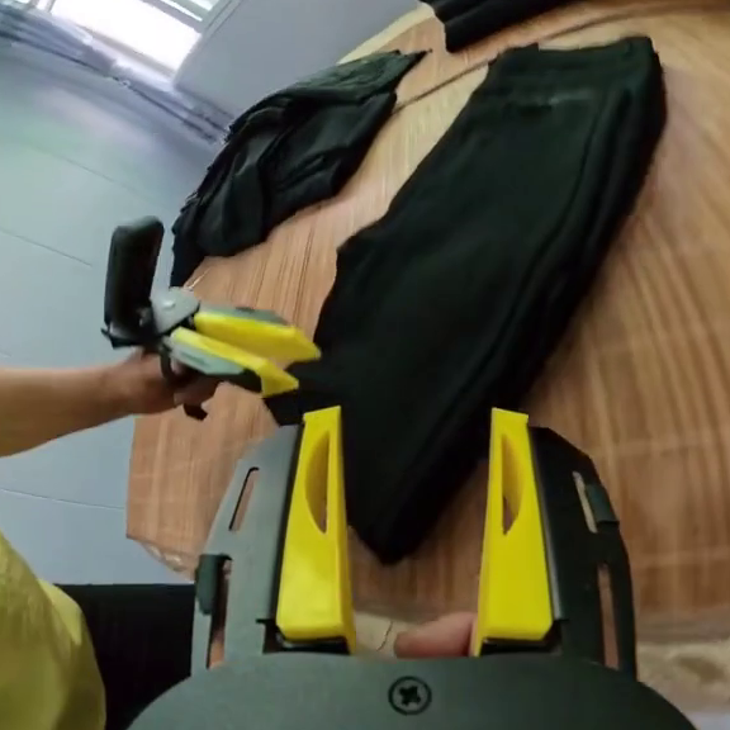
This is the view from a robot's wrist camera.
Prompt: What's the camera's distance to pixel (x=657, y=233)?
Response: Around 20.5 cm.

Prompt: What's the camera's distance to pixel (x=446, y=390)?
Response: Around 26.3 cm.

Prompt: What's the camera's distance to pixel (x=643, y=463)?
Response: Around 16.2 cm.

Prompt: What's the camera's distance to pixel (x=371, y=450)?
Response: Around 29.6 cm.

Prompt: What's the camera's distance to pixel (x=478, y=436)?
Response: Around 23.4 cm.

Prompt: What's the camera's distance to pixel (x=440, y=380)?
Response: Around 27.2 cm.

